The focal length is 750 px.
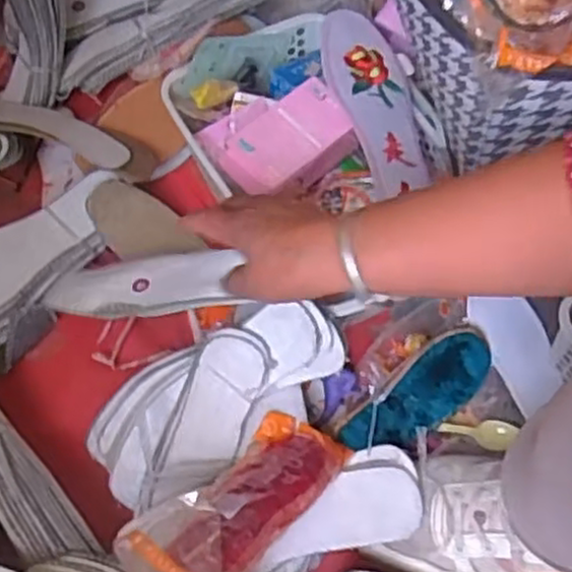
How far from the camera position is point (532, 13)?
17.84 inches

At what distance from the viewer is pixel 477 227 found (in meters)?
0.416

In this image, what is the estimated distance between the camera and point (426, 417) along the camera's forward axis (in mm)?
661

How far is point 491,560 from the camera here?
1.933 feet

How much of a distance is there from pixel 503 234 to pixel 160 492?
0.338 m

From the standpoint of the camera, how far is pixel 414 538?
0.594 m

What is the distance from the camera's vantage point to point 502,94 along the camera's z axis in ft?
1.596

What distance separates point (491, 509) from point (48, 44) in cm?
60.1

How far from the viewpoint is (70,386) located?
686mm

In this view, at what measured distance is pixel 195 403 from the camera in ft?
2.014

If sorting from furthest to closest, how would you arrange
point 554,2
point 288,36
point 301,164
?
point 288,36, point 301,164, point 554,2

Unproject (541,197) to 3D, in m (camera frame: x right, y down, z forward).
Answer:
(0.129, -0.046, 0.400)

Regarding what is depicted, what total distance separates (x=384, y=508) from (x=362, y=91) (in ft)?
1.148

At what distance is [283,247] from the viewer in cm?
45.8

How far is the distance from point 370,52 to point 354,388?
1.015 feet

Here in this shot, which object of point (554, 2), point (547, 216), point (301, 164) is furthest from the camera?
point (301, 164)

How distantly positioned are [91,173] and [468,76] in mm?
370

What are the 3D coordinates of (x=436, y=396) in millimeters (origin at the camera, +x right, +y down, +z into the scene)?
(126, 94, 665)

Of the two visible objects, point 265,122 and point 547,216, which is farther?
point 265,122

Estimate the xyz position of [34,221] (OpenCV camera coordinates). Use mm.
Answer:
(-246, -63, 711)

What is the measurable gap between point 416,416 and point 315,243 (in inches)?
10.22

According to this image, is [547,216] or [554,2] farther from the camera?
[554,2]
